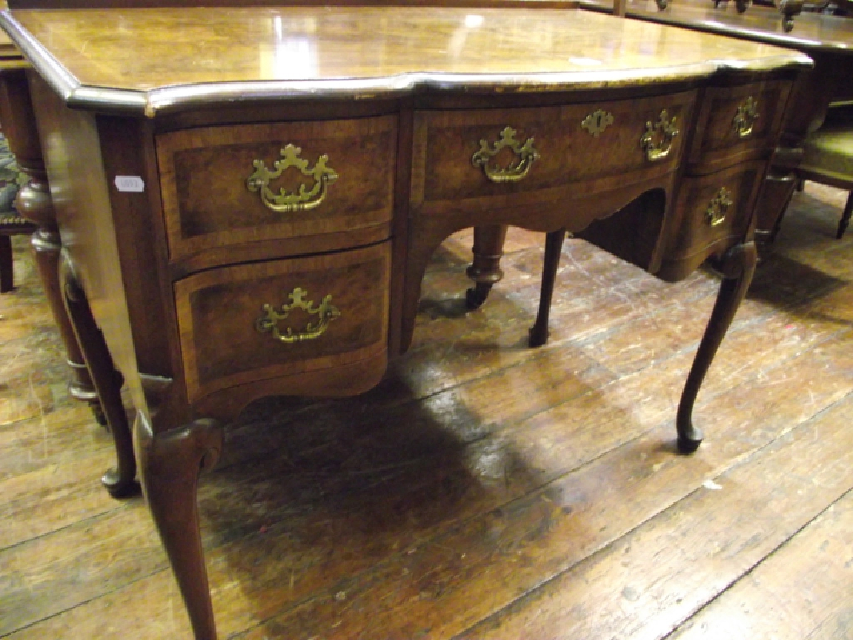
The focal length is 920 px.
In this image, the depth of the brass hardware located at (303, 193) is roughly 112.1 cm.
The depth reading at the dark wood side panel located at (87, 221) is 119.5 cm.
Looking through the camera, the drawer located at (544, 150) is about 130.3 cm away.
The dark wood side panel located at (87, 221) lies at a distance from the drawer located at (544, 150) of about 62.8 cm.
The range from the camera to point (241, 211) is 109.6 cm.
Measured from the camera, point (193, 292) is 111.1 cm away.
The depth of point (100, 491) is 172.3 cm.
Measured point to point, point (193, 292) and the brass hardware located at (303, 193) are 17.9 cm apart.
